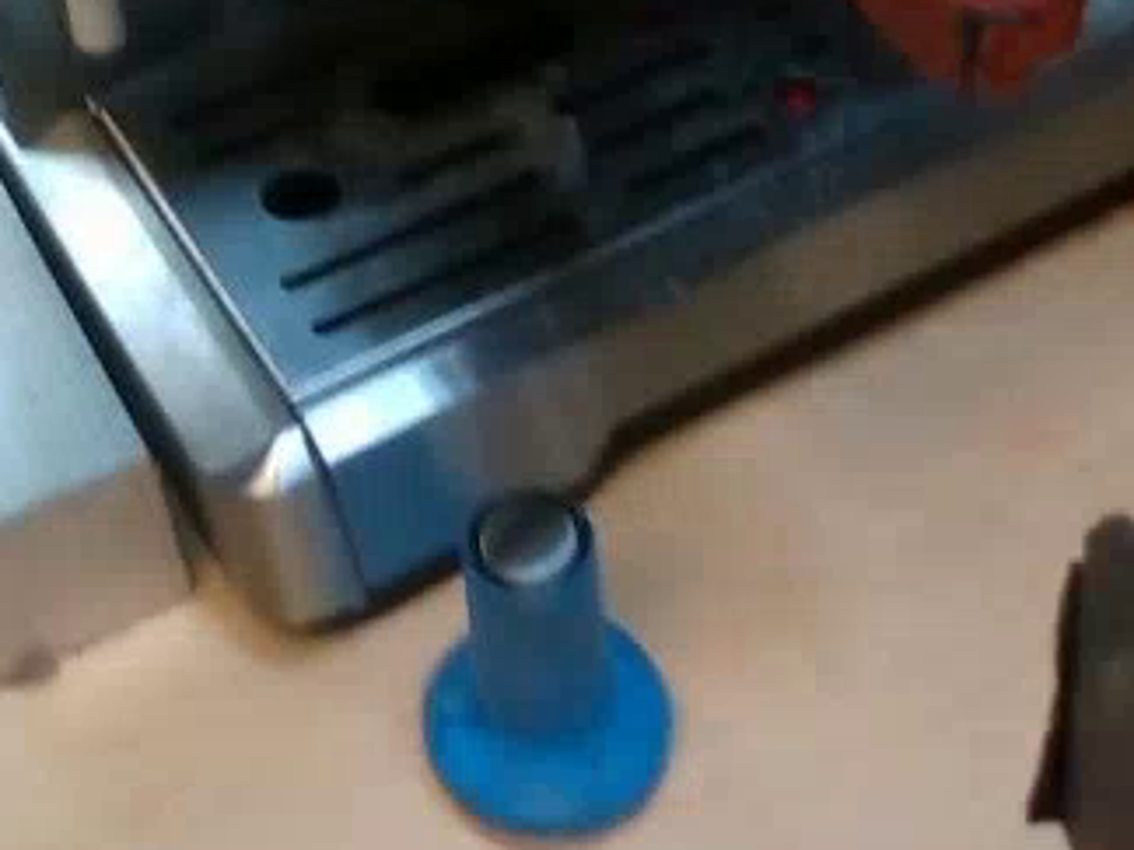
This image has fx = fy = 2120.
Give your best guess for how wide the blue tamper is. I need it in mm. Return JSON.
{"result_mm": 44}

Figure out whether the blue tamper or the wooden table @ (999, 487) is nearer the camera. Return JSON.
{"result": "blue tamper"}

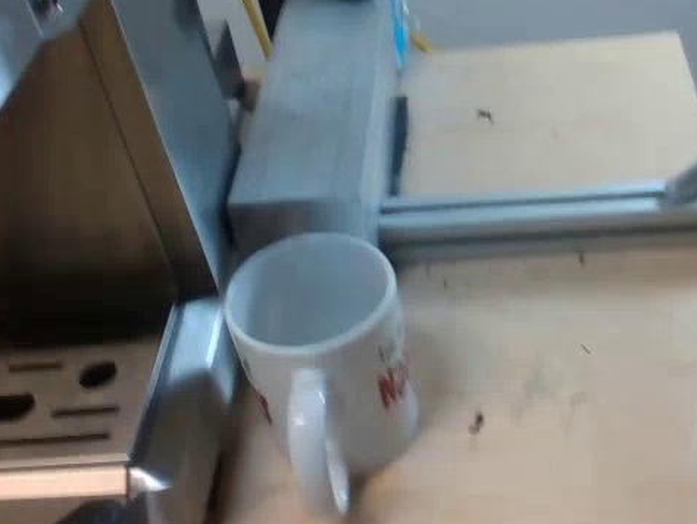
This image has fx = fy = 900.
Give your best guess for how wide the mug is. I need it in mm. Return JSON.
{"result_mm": 73}

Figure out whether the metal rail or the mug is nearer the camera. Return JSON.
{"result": "mug"}

